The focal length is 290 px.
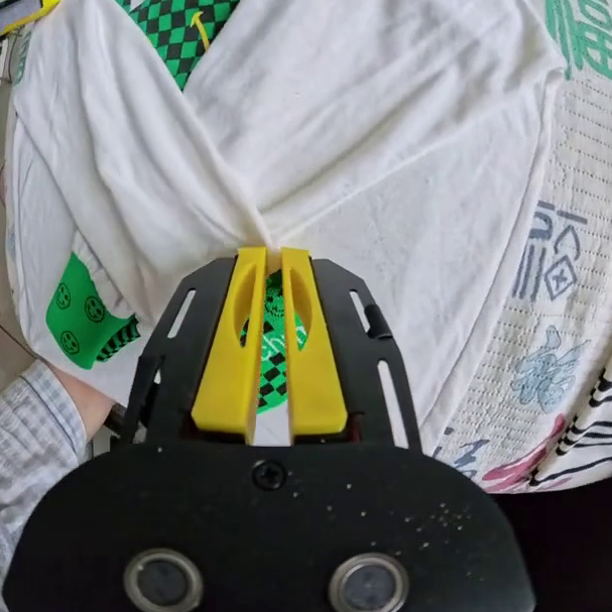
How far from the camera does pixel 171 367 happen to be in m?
0.072

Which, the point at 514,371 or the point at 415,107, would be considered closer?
the point at 415,107

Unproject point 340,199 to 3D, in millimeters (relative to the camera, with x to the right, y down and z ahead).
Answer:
(24, -70, 179)

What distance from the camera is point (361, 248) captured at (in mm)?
195

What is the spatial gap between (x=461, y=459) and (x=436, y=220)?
277mm

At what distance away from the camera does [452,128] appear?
0.147 metres

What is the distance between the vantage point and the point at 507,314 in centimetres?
21.1

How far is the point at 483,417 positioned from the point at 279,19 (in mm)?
387

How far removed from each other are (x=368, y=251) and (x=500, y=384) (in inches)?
7.50

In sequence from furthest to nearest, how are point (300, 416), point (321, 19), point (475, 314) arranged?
1. point (475, 314)
2. point (321, 19)
3. point (300, 416)

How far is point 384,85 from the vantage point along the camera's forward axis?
0.462ft

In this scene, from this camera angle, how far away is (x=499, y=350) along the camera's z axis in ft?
0.742

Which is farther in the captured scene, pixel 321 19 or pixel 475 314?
pixel 475 314

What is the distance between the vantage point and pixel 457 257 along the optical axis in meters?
0.188

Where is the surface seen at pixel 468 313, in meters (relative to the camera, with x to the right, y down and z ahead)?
(0.127, 0.009, 0.207)

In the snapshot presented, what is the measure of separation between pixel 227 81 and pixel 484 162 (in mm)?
184

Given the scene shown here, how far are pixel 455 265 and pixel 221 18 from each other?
10.03 inches

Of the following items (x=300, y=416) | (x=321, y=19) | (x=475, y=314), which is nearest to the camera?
(x=300, y=416)

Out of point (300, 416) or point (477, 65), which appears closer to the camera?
point (300, 416)

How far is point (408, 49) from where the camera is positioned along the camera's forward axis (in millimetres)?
126

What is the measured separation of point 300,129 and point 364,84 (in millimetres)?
52

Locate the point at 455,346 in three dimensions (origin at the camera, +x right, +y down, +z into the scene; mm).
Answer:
(124, 36, 222)

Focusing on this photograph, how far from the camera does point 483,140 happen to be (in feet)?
0.491
